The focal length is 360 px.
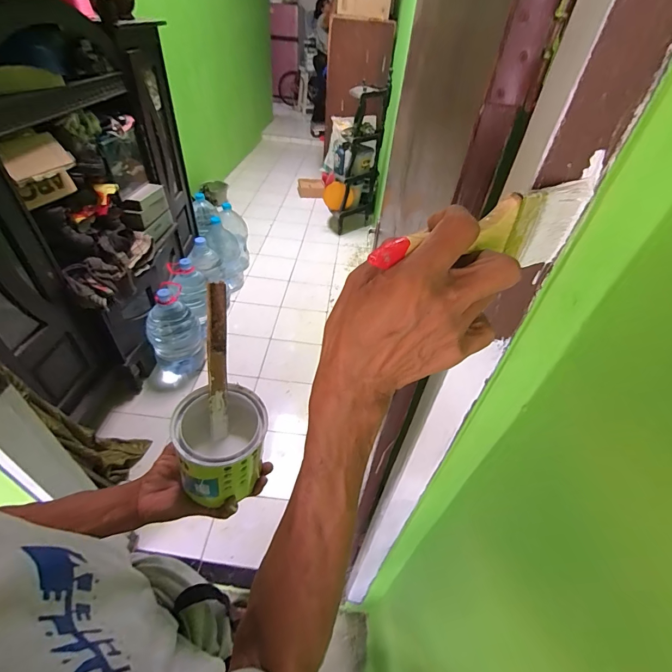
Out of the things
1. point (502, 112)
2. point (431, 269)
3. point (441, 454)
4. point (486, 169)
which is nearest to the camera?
point (431, 269)

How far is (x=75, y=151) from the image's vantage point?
1423 mm

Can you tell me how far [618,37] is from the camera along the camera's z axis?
209 millimetres

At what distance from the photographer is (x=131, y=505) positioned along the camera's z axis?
0.429 meters

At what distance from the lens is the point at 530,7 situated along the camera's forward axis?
0.278 m

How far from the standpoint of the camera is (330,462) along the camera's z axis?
236 millimetres

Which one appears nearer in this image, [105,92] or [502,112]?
[502,112]

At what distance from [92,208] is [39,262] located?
0.397 meters

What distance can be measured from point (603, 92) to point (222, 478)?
0.460m

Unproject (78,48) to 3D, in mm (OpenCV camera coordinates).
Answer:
(-1009, -1128, 1391)

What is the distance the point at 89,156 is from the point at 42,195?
1.191 feet

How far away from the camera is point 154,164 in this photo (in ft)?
6.361

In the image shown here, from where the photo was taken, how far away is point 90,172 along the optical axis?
59.33 inches

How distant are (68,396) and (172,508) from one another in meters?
1.261

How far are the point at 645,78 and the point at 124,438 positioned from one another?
1.963m

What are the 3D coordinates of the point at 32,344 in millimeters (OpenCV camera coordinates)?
(-1065, 30, 1249)

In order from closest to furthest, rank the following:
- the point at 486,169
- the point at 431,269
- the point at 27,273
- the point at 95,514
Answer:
the point at 431,269
the point at 486,169
the point at 95,514
the point at 27,273

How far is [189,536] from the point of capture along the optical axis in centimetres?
129.8

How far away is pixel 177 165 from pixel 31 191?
3.902 ft

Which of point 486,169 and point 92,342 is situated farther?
point 92,342

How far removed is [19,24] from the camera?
3.735 feet

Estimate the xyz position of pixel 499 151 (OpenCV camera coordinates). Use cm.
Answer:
(16.0, -18.0, 34.5)
